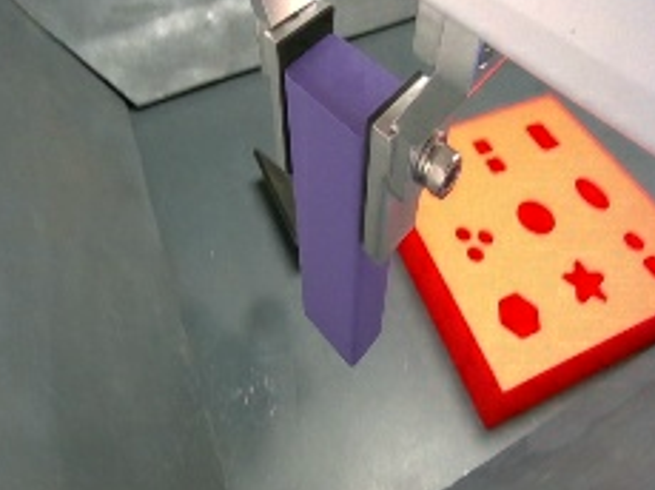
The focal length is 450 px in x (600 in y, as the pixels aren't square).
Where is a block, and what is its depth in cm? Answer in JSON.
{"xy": [548, 263], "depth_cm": 39.5}
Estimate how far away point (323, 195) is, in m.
0.143
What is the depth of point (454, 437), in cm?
37.0
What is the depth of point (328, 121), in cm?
12.0
